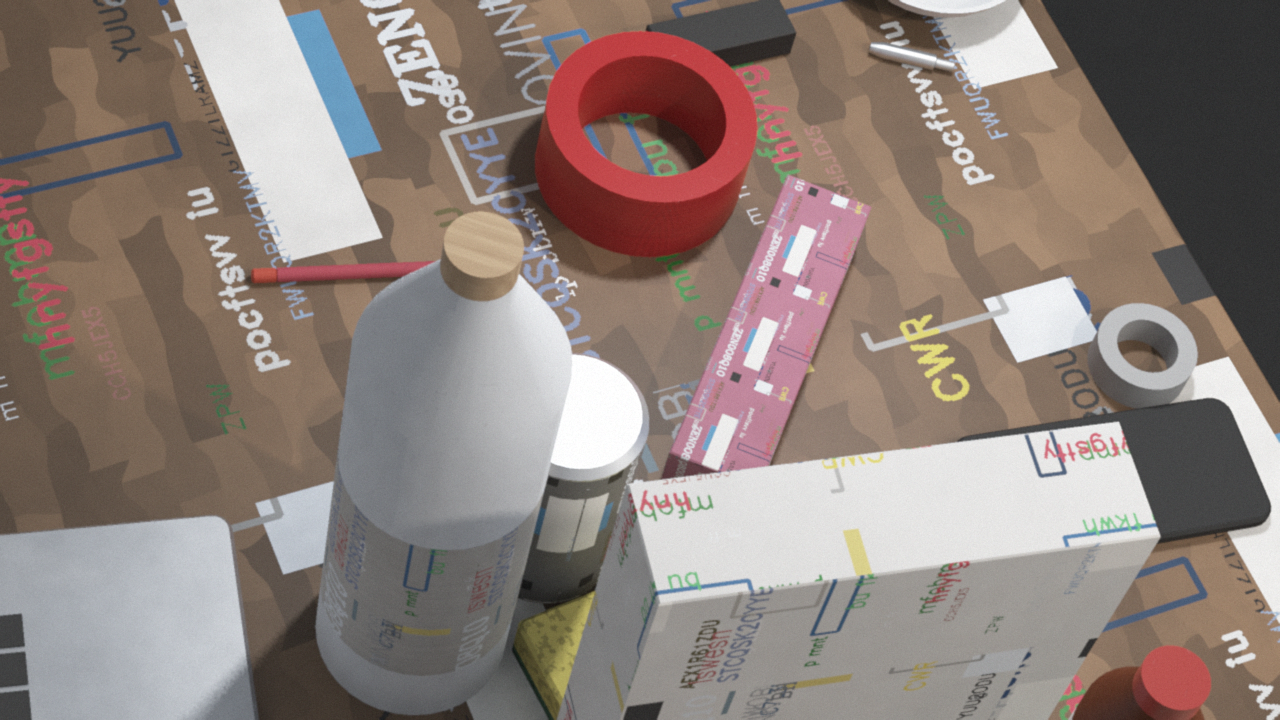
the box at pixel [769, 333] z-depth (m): 1.42
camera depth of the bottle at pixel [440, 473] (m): 1.14
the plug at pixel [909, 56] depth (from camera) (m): 1.56
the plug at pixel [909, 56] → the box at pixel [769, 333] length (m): 0.23
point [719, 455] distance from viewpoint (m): 1.38
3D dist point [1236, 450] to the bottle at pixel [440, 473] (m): 0.49
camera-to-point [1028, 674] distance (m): 1.16
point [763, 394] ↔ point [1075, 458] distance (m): 0.32
